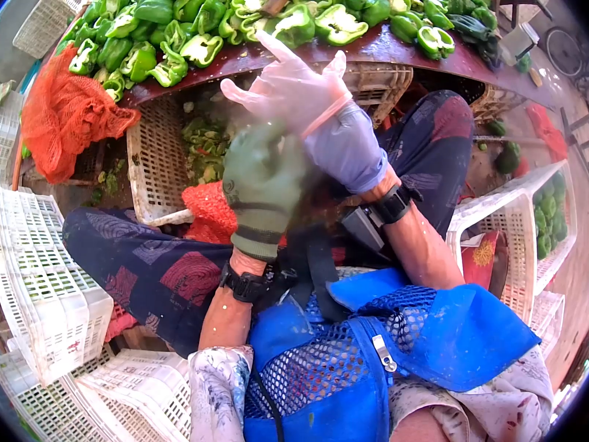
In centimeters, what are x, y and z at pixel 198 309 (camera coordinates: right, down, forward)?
(-13.6, 13.0, 28.8)

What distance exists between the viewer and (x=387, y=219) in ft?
0.865

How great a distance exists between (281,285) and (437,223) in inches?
9.76

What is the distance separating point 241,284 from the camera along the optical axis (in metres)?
0.235

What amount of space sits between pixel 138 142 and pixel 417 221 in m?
0.594

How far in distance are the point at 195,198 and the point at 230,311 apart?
0.217m

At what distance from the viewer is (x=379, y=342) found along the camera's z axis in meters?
0.151

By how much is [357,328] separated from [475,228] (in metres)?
0.744

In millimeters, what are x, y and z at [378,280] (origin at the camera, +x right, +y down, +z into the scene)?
(109, 78, 274)

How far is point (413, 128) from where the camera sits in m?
0.309

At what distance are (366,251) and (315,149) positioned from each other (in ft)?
0.487

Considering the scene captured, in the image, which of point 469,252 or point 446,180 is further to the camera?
point 469,252

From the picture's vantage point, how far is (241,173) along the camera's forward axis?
0.208 metres

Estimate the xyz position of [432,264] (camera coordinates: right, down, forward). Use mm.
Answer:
(181, 59, 253)

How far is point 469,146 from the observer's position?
26.7 centimetres

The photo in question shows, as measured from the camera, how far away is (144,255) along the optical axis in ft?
0.865

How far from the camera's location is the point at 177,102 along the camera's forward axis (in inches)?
25.69

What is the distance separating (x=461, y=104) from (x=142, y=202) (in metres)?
0.646

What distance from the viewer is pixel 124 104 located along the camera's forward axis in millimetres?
334

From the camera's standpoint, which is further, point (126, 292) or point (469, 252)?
point (469, 252)

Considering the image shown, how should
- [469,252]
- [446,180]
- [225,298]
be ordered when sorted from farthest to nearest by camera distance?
[469,252] > [446,180] > [225,298]

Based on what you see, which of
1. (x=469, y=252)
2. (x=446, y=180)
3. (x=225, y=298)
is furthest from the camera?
(x=469, y=252)

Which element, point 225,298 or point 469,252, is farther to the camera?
point 469,252
